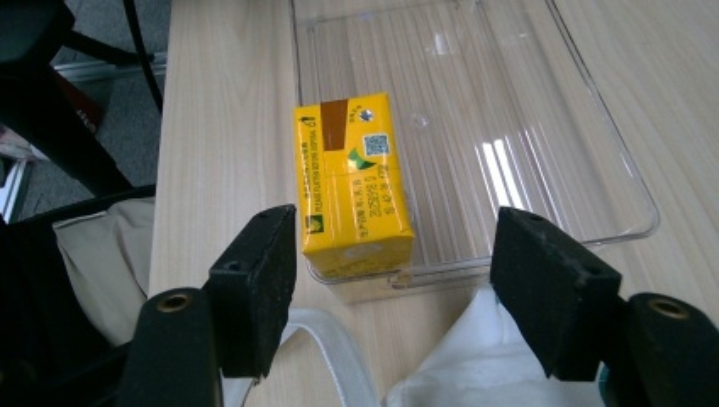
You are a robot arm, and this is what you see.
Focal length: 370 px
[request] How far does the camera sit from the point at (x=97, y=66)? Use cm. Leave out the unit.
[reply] 116.3
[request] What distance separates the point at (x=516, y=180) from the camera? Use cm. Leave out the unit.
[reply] 25.7
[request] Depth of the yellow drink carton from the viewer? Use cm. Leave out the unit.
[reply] 13.7
